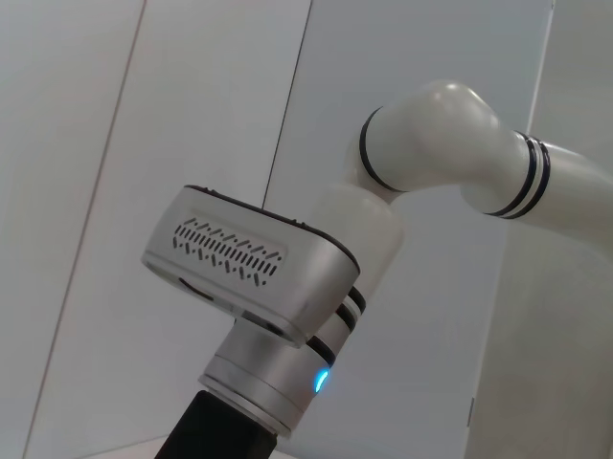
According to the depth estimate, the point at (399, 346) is 886 mm from the camera.
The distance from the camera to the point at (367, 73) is 966 mm.
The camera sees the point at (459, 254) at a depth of 887 mm.
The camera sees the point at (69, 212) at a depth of 579 mm.
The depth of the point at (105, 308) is 655 mm.
